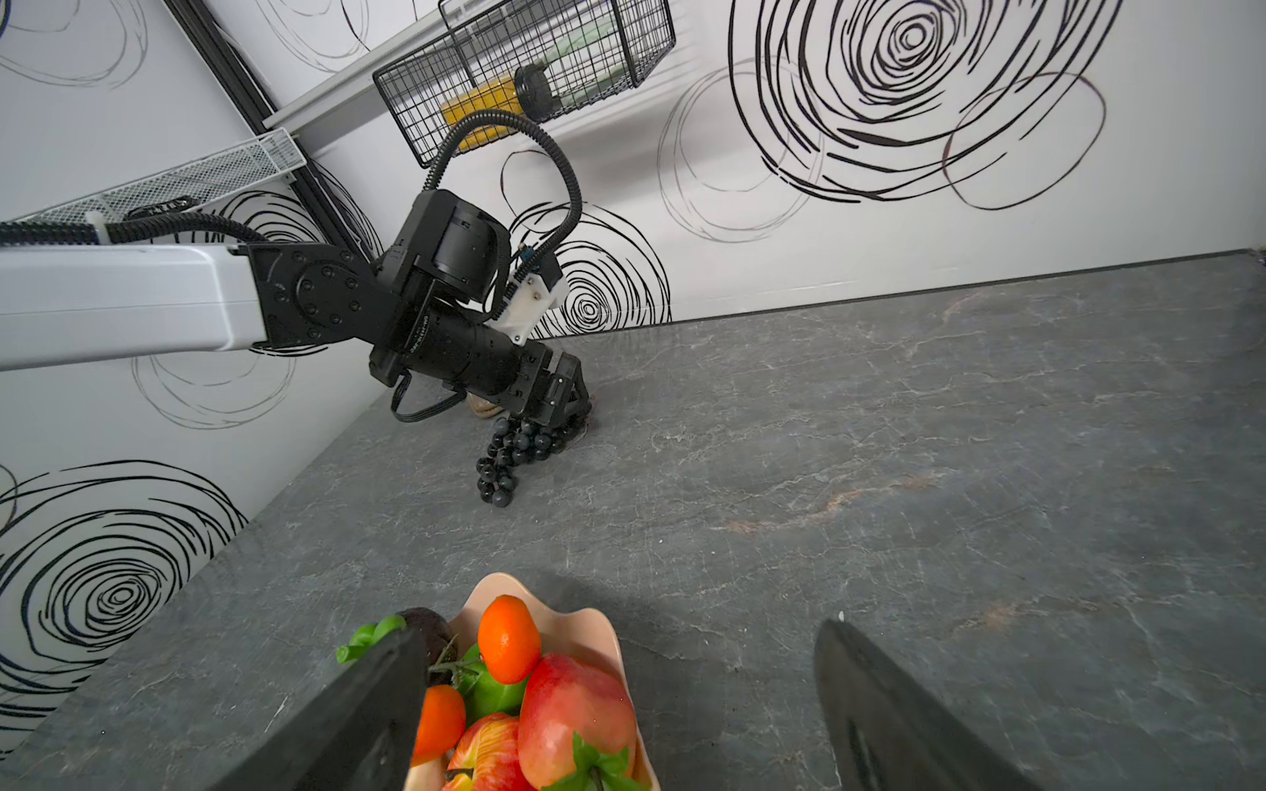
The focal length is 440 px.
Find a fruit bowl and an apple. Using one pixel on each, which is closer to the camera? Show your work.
Fruit bowl: pixel (577, 633), depth ≈ 28.5 cm
Apple: pixel (573, 699), depth ≈ 21.5 cm
Comparison: 21.5 < 28.5
Closer: apple
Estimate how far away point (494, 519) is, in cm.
47.3
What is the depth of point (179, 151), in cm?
65.0
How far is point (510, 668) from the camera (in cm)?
24.3
